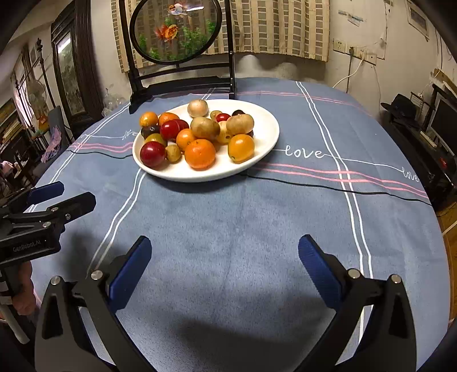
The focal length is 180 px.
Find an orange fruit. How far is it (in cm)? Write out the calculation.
Position in the image: (200, 151)
Edges: (193, 140), (207, 168)
Apparent size = sqrt((207 - 193)^2 + (168 - 140)^2) = 31 px
True size: about 4.3 cm
Depth = focal length * true size / apparent size = 180 * 4.3 / 31 = 25.0 cm
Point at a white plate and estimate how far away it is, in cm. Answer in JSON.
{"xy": [265, 124], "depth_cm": 29.8}
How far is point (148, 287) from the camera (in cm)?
14.4
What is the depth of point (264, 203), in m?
0.205
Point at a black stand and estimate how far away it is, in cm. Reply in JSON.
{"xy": [140, 93], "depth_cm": 50.7}
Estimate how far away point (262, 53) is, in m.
0.845
